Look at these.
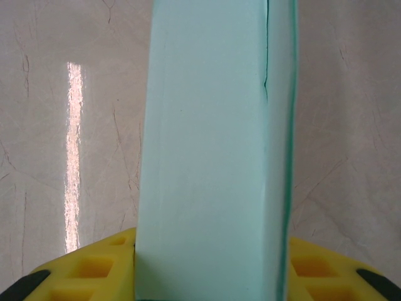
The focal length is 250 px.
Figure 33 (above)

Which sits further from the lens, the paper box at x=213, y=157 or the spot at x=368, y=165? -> The spot at x=368, y=165.
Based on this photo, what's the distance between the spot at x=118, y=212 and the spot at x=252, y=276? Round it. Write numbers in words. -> Thirteen centimetres.
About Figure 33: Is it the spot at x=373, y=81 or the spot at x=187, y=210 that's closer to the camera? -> The spot at x=187, y=210.
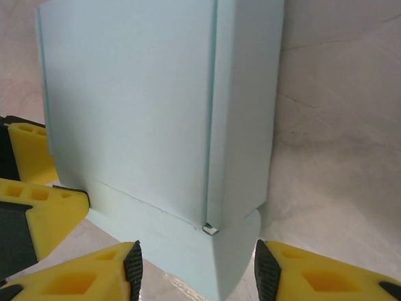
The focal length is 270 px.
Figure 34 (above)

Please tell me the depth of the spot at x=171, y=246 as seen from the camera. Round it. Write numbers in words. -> Twelve centimetres.
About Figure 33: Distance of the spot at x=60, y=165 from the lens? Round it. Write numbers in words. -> Seventeen centimetres.
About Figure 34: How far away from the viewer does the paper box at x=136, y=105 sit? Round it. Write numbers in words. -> Twelve centimetres.
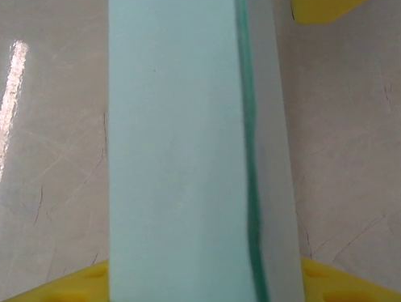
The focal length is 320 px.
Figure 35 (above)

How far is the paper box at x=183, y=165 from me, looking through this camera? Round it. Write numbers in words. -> Seven centimetres.
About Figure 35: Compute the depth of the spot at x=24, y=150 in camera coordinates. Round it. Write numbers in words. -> Sixteen centimetres.
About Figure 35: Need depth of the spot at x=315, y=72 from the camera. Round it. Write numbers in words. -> Twenty centimetres.
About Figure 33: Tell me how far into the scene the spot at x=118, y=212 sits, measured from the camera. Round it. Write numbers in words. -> Seventeen centimetres.
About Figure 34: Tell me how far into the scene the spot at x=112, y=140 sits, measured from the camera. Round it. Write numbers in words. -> Thirteen centimetres.
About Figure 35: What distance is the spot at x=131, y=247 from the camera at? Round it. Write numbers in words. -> Seven centimetres.
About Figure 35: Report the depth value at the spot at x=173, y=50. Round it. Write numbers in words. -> Seven centimetres.
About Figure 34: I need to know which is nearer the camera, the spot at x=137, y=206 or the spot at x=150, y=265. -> The spot at x=137, y=206.
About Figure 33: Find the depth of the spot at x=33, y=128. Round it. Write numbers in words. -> Eighteen centimetres.
